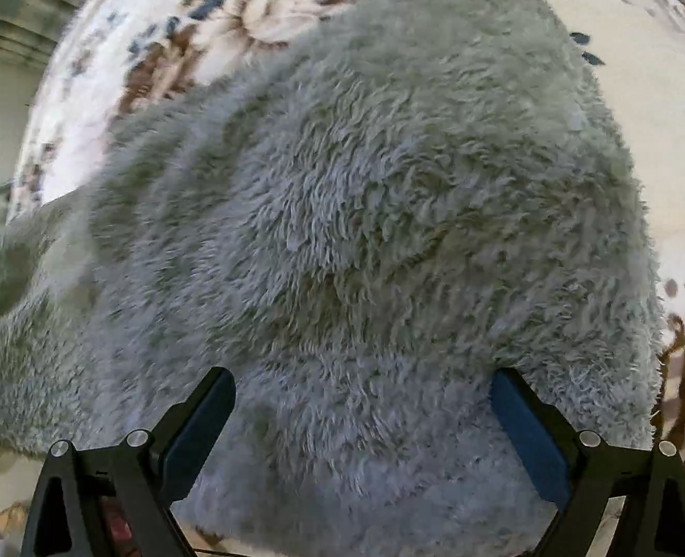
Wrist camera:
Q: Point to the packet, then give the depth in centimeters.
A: The camera can't see the packet from here.
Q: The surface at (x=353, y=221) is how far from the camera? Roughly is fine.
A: It's about 12 centimetres away.
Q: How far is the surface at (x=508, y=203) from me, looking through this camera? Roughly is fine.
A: Roughly 10 centimetres from the viewpoint.
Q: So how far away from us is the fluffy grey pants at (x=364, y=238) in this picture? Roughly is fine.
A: I'd say 12 centimetres.
